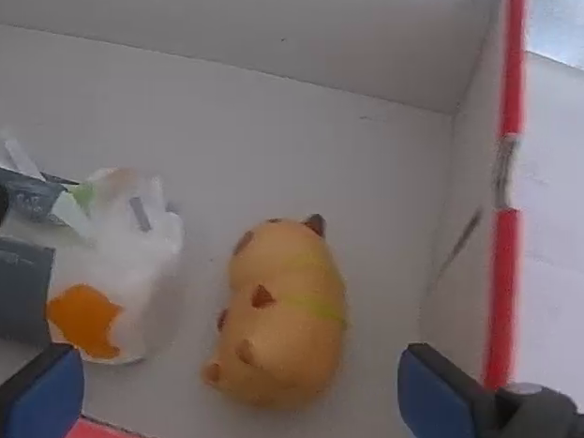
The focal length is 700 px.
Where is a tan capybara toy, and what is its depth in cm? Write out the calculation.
Location: (282, 325)
Opposite edges: (229, 296), (345, 325)
Size in pixels = √((345 − 229)² + (325 − 296)²) = 120 px
Actual size ≈ 4.4 cm
Distance from the camera = focal length × actual size ÷ size in pixels = 700 × 4.4 ÷ 120 = 25.7 cm
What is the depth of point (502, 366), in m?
0.175
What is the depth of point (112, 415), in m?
0.266
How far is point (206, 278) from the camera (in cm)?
29.8
